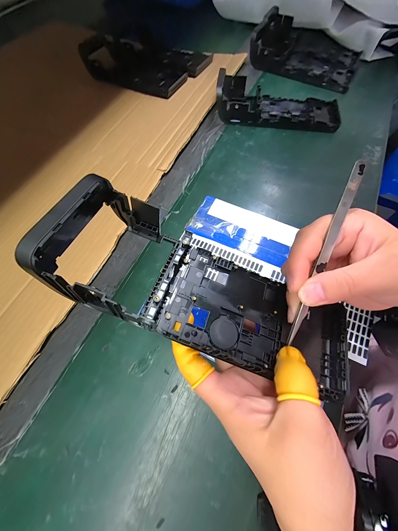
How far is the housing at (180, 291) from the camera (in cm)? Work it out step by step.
Opposite edges: (37, 222), (348, 390)
True size across the line of sight ≈ 26.2 cm
Size in the image = √((348 - 37)² + (390 - 222)²) = 353 px
Focal length ≈ 200 px
Distance from the camera = focal length · true size / size in the image = 200 · 26.2 / 353 = 14.8 cm
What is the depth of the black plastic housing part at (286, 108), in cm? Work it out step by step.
Opposite edges: (216, 94), (338, 128)
True size across the line of sight ≈ 21.7 cm
Size in the image = √((338 - 216)² + (128 - 94)²) = 127 px
Distance from the camera = focal length · true size / size in the image = 200 · 21.7 / 127 = 34.2 cm
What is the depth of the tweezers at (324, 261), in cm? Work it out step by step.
Opposite edges: (363, 160), (287, 345)
True size across the line of sight ≈ 13.6 cm
Size in the image = √((363 - 287)² + (345 - 160)²) = 200 px
Distance from the camera = focal length · true size / size in the image = 200 · 13.6 / 200 = 13.6 cm
